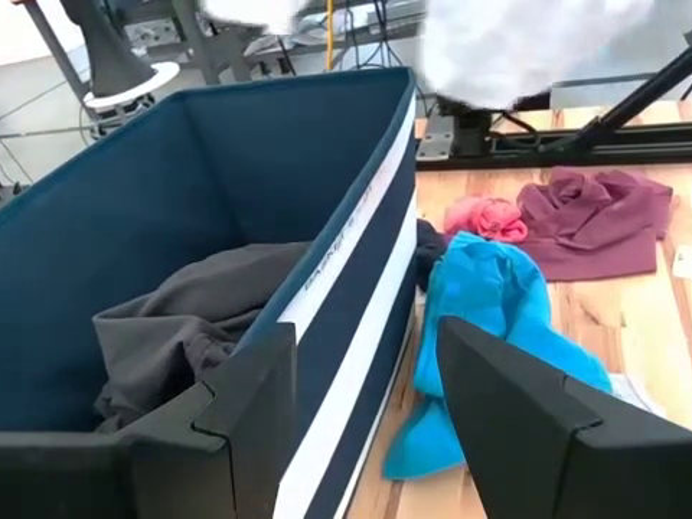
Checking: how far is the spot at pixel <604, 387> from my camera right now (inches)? 14.1 in, roughly.
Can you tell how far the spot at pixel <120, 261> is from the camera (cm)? Its depth is about 43.3 cm.
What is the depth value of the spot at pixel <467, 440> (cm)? Looks like 9.1 cm.
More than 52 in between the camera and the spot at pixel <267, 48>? Yep
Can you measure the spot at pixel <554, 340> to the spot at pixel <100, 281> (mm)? Approximately 400 mm.
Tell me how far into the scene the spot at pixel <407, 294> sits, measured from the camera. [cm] 45.3 cm.
